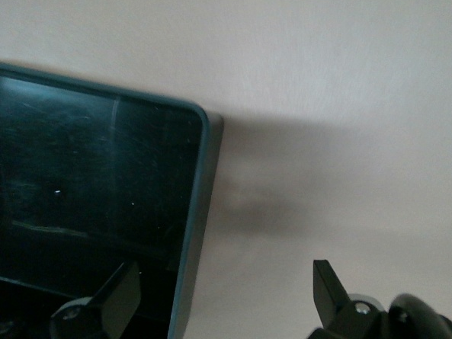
Reaching the box located at (194,202) means the fingers travel 3 cm left, 2 cm up and 7 cm forward.
